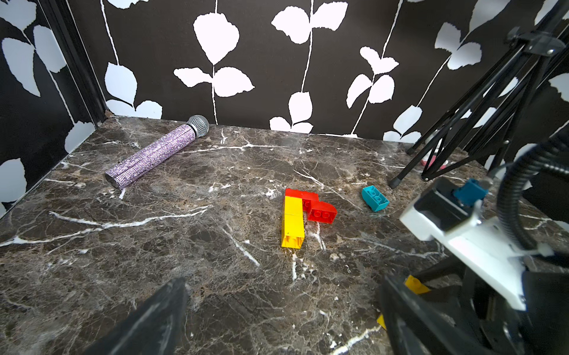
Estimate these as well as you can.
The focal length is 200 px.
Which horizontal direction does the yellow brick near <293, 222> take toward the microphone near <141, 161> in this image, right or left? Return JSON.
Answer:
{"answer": "left"}
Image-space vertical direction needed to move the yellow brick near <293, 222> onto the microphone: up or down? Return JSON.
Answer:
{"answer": "up"}
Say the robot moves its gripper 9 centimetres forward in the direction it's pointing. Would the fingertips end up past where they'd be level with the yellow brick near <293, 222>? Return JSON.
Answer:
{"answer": false}
